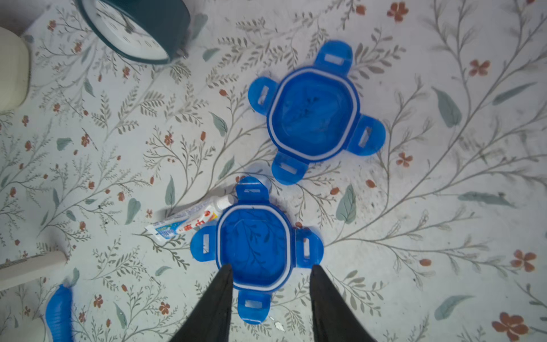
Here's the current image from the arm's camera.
**Question:** Which way and how far, horizontally and vertically, to line the fingers up with the floral table cover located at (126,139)?
**Answer:** 19.4 centimetres to the left, 0.6 centimetres up.

**Question:** How much reach is still needed along the approach axis to get level with the floral table cover?
**Answer:** ~17.7 centimetres.

**Question:** Lateral shift needed to align the end effector with the small toothpaste tube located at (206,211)?
**Answer:** 6.8 centimetres to the left.

**Question:** Moving forward 20 centimetres along where it's aimed, does the hand stay short of the small toothpaste tube? (yes/no)
**Answer:** No.

